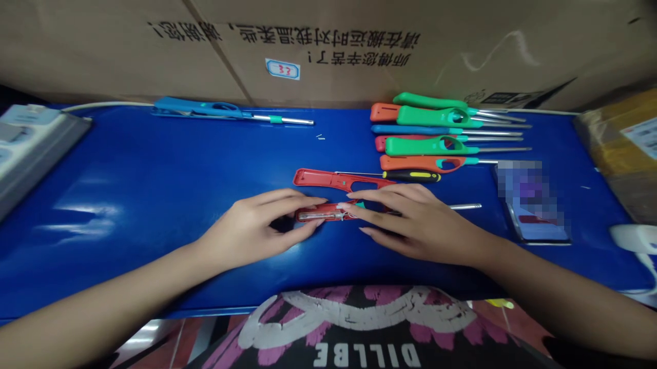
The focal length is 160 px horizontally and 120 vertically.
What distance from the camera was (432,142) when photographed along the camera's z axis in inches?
9.87

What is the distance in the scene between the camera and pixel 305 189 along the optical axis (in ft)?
0.807

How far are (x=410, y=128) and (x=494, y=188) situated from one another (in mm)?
191

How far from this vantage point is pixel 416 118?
265 millimetres

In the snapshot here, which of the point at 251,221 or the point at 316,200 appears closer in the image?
the point at 251,221

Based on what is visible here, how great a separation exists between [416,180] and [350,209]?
4.86 inches

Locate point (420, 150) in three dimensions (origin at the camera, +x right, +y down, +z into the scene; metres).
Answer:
(0.132, -0.069, 0.250)

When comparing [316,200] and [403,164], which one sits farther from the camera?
[403,164]

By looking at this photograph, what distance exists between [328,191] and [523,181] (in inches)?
12.59

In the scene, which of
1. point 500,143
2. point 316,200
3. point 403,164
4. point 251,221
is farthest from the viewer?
point 500,143

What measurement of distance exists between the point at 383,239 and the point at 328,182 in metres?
0.124

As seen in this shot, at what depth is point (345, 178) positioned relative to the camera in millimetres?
250

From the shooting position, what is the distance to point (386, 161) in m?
0.253

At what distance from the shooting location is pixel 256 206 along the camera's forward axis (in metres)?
0.159

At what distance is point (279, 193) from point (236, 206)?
44 millimetres

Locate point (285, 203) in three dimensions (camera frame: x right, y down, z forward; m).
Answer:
(-0.050, 0.025, 0.170)

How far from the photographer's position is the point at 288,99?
27.9cm

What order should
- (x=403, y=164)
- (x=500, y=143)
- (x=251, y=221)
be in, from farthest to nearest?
(x=500, y=143), (x=403, y=164), (x=251, y=221)

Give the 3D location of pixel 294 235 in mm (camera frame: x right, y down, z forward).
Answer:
(-44, 75, 184)

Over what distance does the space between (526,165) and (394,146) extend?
23.0cm

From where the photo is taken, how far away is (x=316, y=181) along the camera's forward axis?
24.9cm

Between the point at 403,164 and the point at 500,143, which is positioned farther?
the point at 500,143

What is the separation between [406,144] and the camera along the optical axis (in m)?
0.245
